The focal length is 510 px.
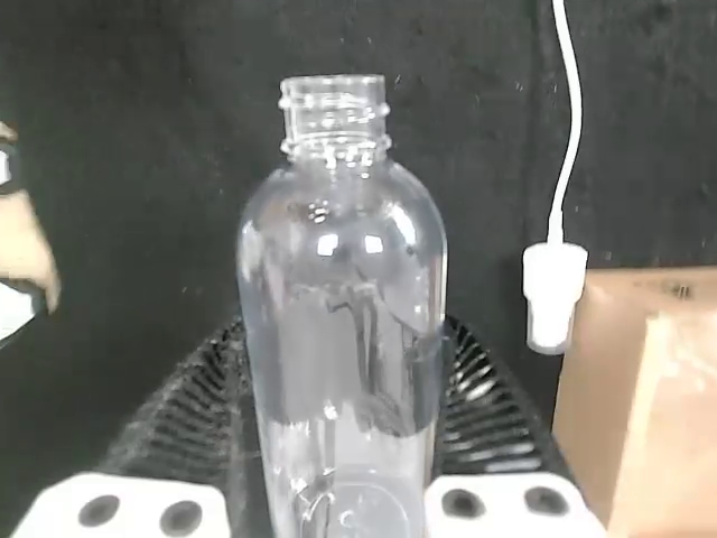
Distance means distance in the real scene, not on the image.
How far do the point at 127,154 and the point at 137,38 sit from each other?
4.0cm

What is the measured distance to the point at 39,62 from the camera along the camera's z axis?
17.5 centimetres

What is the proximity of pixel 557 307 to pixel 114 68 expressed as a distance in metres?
0.187

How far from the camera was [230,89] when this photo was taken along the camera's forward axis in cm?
18.5

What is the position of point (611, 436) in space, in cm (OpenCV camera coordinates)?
(9.3, 6.3, 18.4)

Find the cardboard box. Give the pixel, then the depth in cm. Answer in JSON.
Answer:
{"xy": [639, 393], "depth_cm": 17.3}

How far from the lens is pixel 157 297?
204mm

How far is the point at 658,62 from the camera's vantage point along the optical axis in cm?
19.6

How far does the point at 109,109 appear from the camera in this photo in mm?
181

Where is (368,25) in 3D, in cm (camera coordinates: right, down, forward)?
(0.6, -8.4, 18.2)

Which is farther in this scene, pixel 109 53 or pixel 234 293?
pixel 234 293

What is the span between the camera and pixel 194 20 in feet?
0.581

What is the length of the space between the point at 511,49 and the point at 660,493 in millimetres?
229

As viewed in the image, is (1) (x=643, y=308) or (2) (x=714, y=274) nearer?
(1) (x=643, y=308)

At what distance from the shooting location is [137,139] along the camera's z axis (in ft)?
0.609

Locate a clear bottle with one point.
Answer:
(342, 335)

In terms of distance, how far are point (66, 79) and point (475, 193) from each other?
155mm

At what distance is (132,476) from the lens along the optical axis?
100 millimetres
